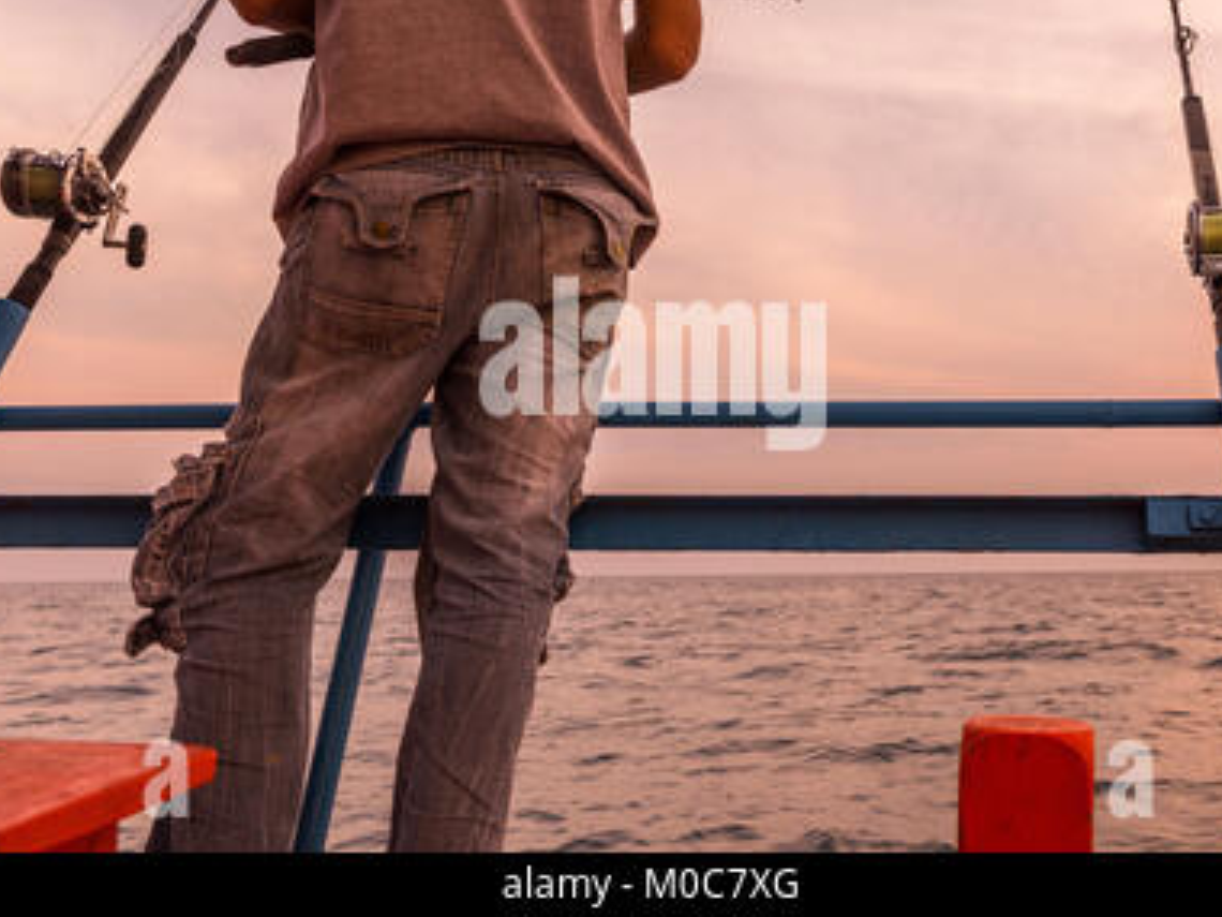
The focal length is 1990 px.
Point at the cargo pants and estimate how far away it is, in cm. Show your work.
Location: (326, 452)
Edge pixels: (255, 851), (506, 149)
Size in the image = √((506 − 255)² + (851 − 149)²) = 746 px
True size ≈ 77.8 cm
Depth = focal length × true size ÷ size in the image = 1990 × 77.8 ÷ 746 = 207.5 cm
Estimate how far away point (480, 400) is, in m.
2.116
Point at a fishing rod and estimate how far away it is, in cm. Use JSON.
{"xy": [303, 43], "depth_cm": 227.4}
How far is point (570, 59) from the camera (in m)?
2.159
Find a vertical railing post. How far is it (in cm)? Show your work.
Location: (345, 674)
Edge pixels: (307, 851), (410, 429)
Size in the image = √((410 − 307)² + (851 − 429)²) = 434 px
True size ≈ 58.4 cm
Depth = focal length × true size ÷ size in the image = 1990 × 58.4 ÷ 434 = 267.8 cm
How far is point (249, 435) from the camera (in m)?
2.091
